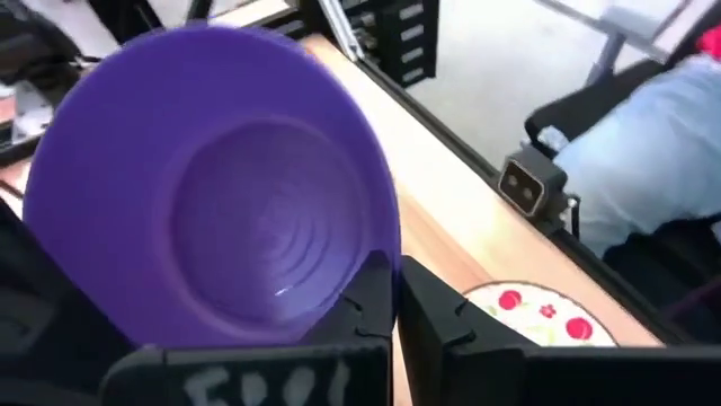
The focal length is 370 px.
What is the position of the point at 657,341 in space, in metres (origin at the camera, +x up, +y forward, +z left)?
(-0.100, 0.269, -0.219)

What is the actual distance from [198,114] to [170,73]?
17 mm

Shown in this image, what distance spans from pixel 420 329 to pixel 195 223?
0.371ft

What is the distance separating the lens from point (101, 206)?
0.14 meters

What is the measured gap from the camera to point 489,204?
13.89 inches

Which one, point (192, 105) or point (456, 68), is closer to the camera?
point (192, 105)

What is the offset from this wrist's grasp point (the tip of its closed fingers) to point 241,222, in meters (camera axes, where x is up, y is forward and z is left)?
(0.013, 0.040, 0.060)

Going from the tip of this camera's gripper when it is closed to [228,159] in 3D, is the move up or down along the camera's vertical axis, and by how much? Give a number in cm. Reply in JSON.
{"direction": "up", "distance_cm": 3.8}

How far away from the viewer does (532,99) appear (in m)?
1.60

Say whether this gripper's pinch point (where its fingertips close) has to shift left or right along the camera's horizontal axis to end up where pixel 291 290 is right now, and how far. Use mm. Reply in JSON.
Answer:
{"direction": "left", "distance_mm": 39}

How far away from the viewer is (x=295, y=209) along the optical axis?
0.14 meters

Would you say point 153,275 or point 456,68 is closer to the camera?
point 153,275

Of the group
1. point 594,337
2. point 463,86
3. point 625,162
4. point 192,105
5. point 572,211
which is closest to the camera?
point 192,105

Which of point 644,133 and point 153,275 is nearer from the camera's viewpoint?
point 153,275

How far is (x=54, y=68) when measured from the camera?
446 mm

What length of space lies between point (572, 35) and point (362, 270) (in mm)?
2230

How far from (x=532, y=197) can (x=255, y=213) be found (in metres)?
0.25

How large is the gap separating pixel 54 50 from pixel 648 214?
86.8cm

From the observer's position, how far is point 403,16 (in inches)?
24.45

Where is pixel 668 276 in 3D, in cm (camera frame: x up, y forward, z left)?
(-11.6, 60.2, -50.9)

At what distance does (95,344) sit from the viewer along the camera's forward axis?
10.2 cm

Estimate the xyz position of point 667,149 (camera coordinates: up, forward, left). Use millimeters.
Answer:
(91, 569, -480)

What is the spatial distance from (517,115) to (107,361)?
1.69 meters

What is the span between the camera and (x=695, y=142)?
56.4cm

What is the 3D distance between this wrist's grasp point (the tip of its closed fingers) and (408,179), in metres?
0.28

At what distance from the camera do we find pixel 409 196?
368 millimetres

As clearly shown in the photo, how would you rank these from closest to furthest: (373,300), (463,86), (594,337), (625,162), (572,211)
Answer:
(373,300) → (594,337) → (572,211) → (625,162) → (463,86)
